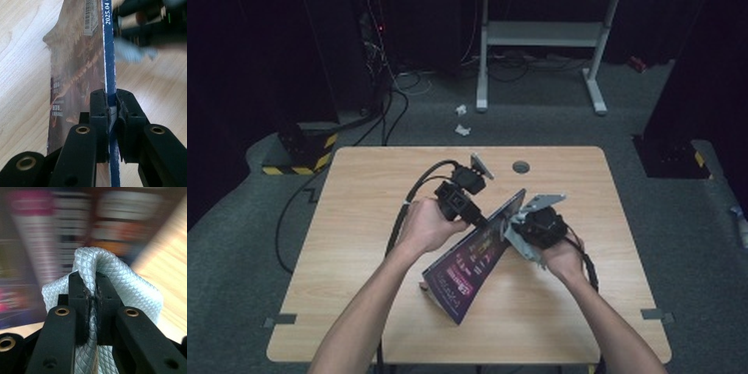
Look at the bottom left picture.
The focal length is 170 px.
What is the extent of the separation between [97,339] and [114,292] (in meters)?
0.02

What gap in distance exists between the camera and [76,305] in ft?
0.25

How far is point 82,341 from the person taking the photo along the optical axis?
3.08 inches

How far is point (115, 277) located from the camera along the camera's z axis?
0.10 meters

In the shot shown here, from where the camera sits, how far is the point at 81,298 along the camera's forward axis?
0.251 feet

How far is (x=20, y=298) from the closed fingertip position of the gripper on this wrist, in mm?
56

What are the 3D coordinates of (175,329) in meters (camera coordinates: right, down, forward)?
(0.089, 0.054, 0.196)

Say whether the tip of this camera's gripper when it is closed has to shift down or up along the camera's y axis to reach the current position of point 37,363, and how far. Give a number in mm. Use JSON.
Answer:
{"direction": "down", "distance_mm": 17}

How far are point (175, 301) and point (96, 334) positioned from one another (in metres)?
0.16

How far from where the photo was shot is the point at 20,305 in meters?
0.14

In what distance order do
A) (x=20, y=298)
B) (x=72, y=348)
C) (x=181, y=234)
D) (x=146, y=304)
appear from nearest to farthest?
1. (x=72, y=348)
2. (x=146, y=304)
3. (x=20, y=298)
4. (x=181, y=234)

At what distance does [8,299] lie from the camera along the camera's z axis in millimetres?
125

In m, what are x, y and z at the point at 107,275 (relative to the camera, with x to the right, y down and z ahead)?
(0.008, -0.003, 0.102)

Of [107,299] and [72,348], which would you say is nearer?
[72,348]

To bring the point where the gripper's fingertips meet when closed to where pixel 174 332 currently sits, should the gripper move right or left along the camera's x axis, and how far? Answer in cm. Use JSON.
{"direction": "right", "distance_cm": 9.2}

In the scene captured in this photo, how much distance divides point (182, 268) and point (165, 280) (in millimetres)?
35

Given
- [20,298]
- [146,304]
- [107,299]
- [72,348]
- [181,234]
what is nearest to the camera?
[72,348]

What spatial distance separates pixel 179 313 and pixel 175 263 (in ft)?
0.23

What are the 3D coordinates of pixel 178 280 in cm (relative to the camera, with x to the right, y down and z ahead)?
(10.7, 0.1, 22.8)

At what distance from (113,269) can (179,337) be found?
5.51 inches

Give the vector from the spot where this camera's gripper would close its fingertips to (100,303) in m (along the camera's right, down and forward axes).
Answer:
(0.008, 0.004, -0.036)

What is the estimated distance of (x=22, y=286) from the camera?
11.7 centimetres

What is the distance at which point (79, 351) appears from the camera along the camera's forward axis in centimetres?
7.9

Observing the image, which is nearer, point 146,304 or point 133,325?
point 133,325

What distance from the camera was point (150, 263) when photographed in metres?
0.23

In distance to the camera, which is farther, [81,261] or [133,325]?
[81,261]
